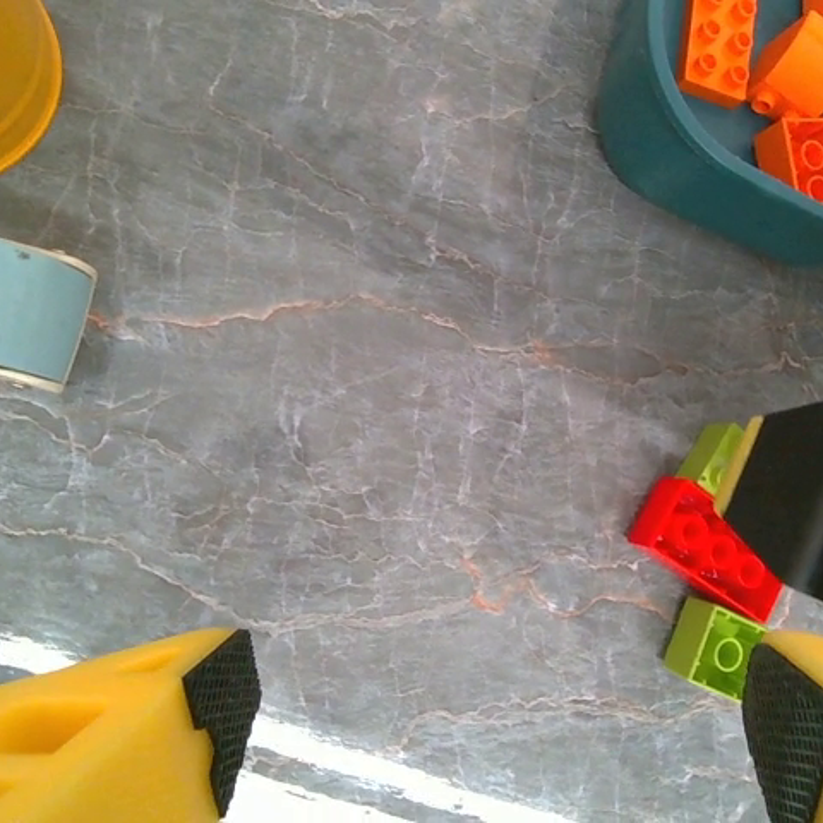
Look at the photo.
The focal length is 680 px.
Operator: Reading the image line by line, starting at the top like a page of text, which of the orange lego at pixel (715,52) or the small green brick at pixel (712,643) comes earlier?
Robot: the orange lego
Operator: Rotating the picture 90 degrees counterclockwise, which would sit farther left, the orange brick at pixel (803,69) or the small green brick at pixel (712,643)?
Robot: the orange brick
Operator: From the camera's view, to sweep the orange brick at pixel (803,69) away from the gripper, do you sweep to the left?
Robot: no
